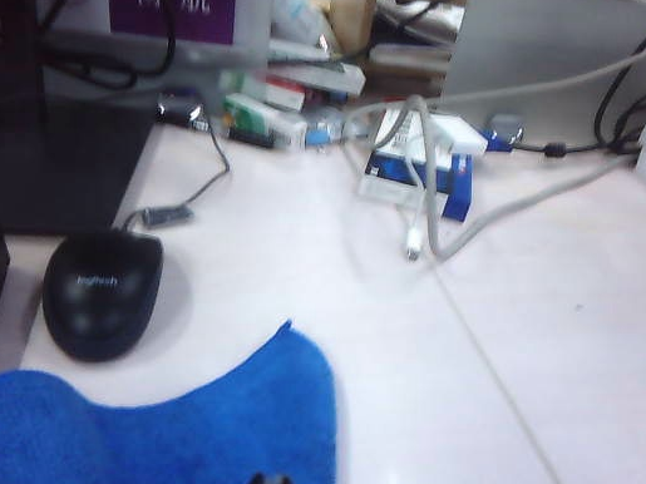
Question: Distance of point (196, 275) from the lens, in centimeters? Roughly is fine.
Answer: I'd estimate 38 centimeters.

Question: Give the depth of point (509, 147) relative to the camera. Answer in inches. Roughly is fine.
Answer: It's roughly 23 inches from the lens.

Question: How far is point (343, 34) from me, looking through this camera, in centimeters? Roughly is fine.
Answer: It's roughly 72 centimeters from the lens.

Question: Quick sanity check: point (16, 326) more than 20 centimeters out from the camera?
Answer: Yes.

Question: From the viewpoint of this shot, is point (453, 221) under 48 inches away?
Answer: Yes.

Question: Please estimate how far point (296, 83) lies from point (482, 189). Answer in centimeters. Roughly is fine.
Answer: Straight line: 23 centimeters.

